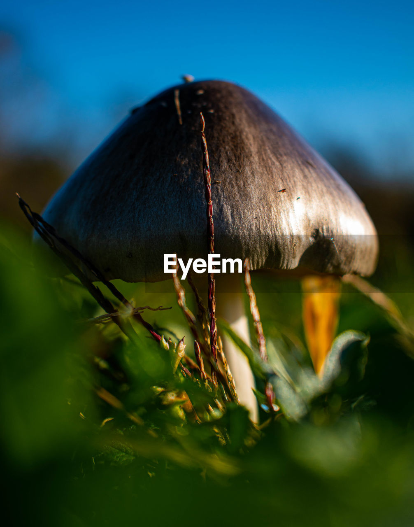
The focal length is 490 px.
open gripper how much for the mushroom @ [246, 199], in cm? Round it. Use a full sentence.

The width across the mushroom @ [246, 199] works out to 5 cm.

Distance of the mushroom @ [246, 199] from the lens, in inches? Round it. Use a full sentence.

The mushroom @ [246, 199] appears at a camera distance of 3 in.

